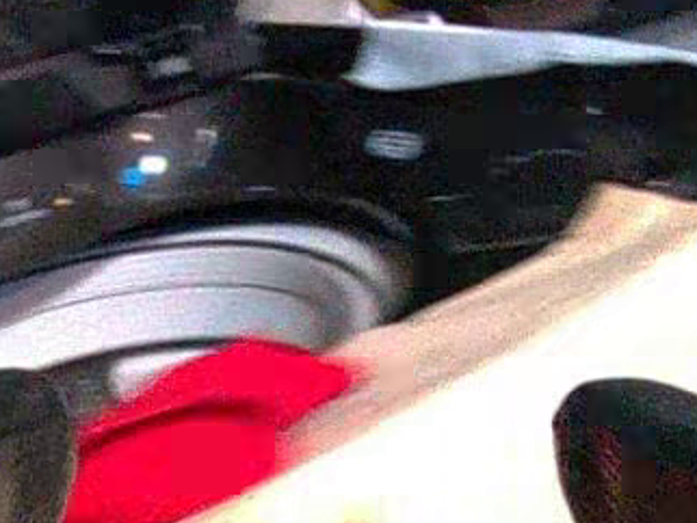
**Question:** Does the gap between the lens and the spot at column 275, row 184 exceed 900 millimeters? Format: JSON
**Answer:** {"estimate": false}

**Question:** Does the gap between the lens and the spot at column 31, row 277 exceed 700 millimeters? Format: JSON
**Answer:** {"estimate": false}

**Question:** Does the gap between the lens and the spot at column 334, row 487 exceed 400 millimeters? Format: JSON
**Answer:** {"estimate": false}

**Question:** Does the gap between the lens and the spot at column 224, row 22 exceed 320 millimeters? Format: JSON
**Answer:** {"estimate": true}

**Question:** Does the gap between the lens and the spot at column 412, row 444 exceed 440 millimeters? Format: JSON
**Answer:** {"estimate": false}

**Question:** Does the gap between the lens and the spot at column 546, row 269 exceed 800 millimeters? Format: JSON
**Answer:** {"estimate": false}

